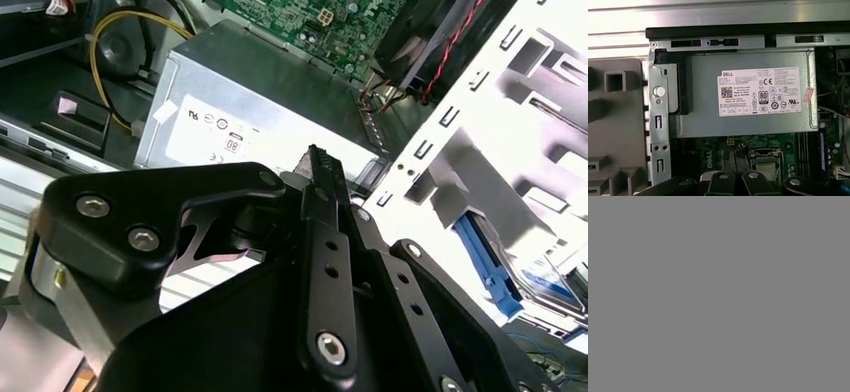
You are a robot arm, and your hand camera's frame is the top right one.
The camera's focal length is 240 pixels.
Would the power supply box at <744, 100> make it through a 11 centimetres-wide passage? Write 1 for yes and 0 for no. 1
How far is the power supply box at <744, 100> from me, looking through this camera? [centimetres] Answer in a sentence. Along the camera's viewing axis, the power supply box at <744, 100> is 22.2 centimetres out.
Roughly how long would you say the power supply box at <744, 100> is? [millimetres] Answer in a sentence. Lengthwise, the power supply box at <744, 100> comes in at around 115 millimetres.
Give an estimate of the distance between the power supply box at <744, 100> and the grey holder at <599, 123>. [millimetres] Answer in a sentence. The vector from the power supply box at <744, 100> to the grey holder at <599, 123> has a length of 260 millimetres.
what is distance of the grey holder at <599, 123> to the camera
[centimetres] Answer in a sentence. The camera is separated from the grey holder at <599, 123> by 36.7 centimetres.
